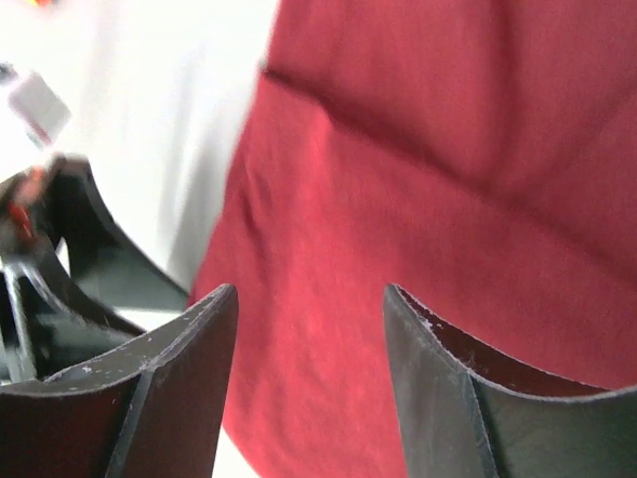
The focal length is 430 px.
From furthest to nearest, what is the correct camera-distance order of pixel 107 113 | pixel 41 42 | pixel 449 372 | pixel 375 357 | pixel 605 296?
pixel 41 42, pixel 107 113, pixel 375 357, pixel 605 296, pixel 449 372

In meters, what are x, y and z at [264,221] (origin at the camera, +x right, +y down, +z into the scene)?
(-0.031, -0.010, 0.242)

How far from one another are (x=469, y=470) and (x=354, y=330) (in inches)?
5.90

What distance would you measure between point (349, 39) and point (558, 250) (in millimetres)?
133

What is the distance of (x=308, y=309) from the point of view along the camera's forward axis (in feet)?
0.758

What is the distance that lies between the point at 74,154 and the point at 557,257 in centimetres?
40.6

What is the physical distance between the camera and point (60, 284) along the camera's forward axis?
0.623 ft

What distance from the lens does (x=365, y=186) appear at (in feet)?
0.666

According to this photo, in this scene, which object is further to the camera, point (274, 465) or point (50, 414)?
point (274, 465)

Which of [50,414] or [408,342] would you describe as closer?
[50,414]

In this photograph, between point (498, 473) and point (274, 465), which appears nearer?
point (498, 473)

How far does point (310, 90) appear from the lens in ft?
0.709

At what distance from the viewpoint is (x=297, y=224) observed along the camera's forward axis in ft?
0.744

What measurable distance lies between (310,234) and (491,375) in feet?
0.509

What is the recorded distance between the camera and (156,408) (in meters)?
0.073

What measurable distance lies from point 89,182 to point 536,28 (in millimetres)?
235

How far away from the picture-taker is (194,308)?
118mm

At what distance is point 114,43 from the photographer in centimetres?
33.1

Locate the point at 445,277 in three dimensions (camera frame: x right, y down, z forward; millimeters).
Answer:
(54, 16, 182)

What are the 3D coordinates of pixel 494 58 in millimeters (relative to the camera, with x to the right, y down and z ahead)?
(67, -69, 159)

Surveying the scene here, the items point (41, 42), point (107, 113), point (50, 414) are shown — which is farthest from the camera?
point (41, 42)

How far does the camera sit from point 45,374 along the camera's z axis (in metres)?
0.212

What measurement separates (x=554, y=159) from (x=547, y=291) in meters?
0.049
